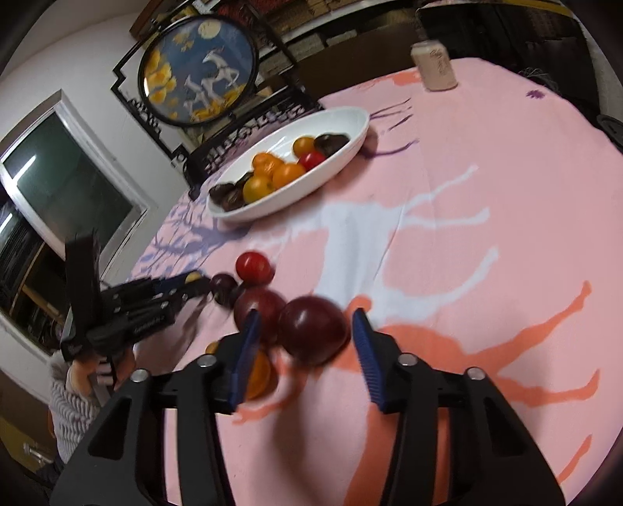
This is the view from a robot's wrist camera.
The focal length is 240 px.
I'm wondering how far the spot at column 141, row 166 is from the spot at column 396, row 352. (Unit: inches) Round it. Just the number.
63
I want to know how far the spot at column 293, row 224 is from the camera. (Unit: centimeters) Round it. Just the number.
24
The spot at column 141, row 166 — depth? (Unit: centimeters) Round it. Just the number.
113
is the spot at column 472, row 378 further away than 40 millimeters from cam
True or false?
true
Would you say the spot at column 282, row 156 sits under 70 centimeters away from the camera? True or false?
true
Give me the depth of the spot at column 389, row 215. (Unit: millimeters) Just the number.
180
